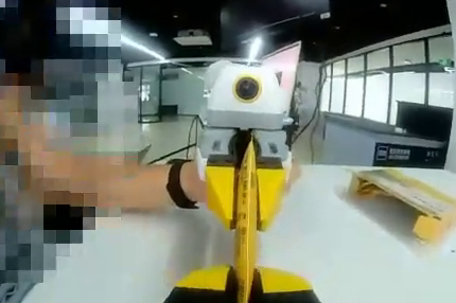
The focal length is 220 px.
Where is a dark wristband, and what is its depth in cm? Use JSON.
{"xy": [174, 189], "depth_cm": 30.7}
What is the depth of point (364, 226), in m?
0.330
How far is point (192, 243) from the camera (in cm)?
29.1
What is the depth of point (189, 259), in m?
0.257
